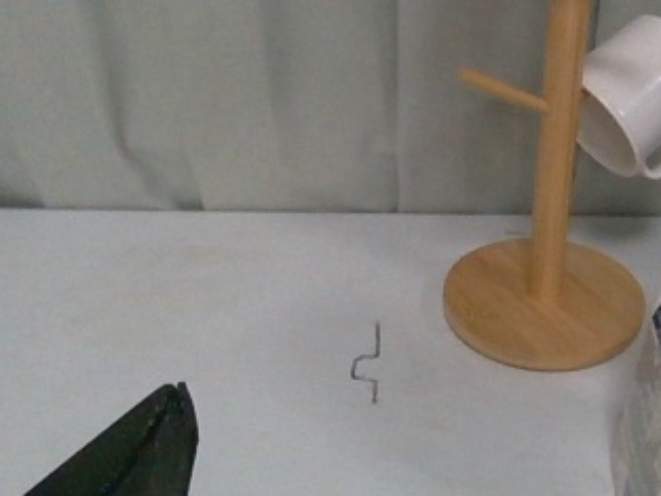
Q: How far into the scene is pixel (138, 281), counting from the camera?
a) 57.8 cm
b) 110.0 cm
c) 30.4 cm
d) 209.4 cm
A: a
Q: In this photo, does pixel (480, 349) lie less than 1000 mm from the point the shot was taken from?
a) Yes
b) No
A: a
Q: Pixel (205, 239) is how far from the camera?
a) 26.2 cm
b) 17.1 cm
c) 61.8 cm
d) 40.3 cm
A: c
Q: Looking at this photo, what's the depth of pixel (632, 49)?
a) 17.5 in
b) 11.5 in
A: a
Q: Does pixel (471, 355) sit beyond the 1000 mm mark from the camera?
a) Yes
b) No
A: b
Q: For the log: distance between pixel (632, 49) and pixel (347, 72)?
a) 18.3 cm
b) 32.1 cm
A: a
